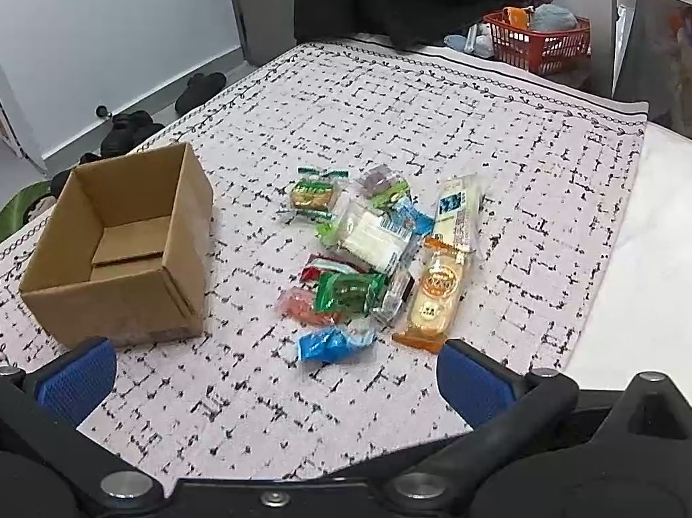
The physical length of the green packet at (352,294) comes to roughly 60 millimeters.
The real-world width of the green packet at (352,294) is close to 35 millimeters.
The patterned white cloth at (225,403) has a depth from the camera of 394 millimeters.
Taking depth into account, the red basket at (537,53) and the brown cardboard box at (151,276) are 669 millimeters apart.
